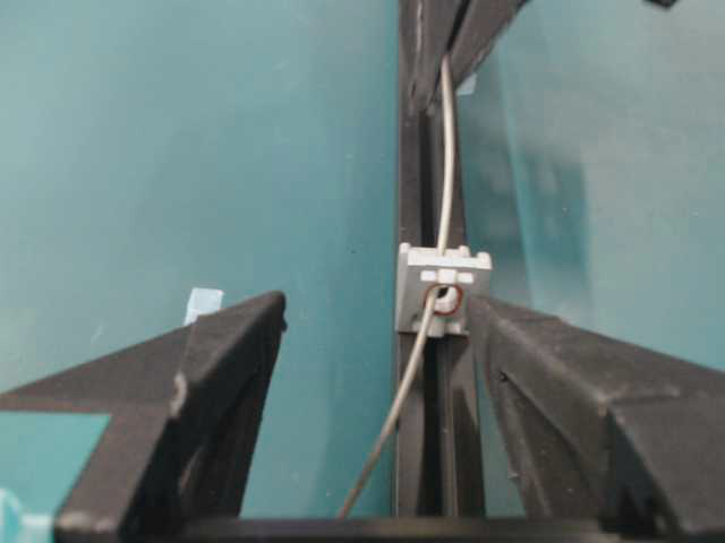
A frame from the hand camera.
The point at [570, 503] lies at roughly 11.1 cm from the camera.
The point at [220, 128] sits 29.2 cm from the camera.
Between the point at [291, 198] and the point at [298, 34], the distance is 10.7 cm.
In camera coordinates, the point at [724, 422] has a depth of 7.9 cm.
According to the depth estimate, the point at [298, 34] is 33.7 cm from the camera.
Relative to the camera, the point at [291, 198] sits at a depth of 26.9 cm.
